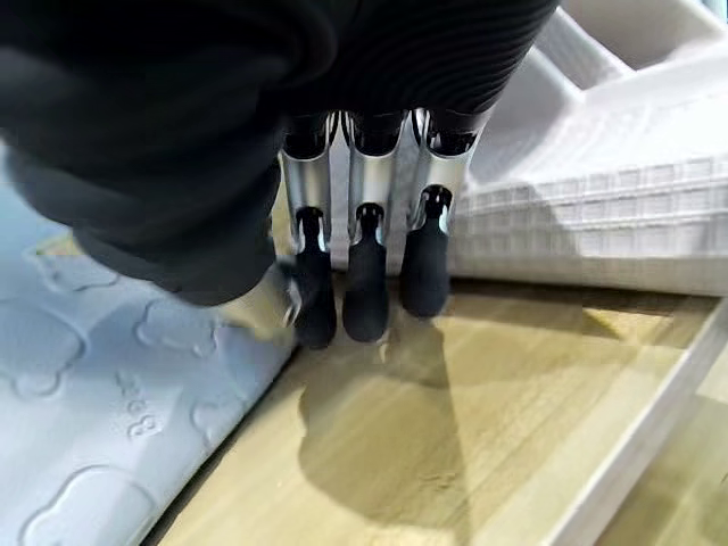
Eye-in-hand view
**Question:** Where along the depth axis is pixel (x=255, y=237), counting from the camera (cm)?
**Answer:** ~8.4 centimetres

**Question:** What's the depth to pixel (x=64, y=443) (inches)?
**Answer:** ~4.7 inches

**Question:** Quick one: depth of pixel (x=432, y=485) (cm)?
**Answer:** ~9.7 centimetres

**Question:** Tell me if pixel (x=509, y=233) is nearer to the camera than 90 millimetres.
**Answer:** no

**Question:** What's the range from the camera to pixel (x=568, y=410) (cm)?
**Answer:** ~9.6 centimetres

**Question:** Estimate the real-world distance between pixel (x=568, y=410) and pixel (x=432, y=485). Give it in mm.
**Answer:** ~41 millimetres

